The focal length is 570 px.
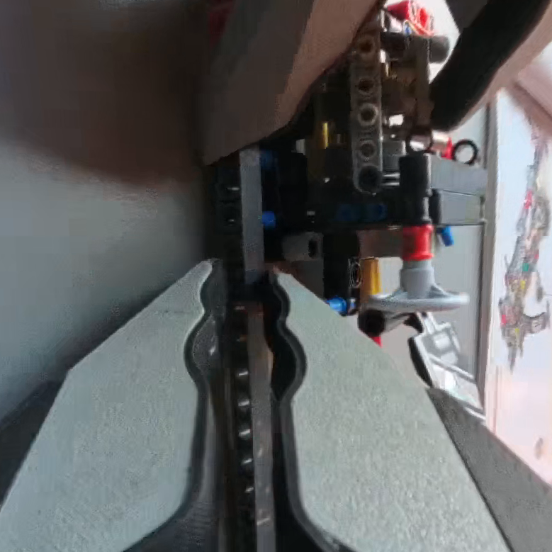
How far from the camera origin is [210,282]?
0.126 metres

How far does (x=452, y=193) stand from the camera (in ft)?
0.512

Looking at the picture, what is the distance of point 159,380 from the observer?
94mm

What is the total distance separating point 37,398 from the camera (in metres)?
0.088
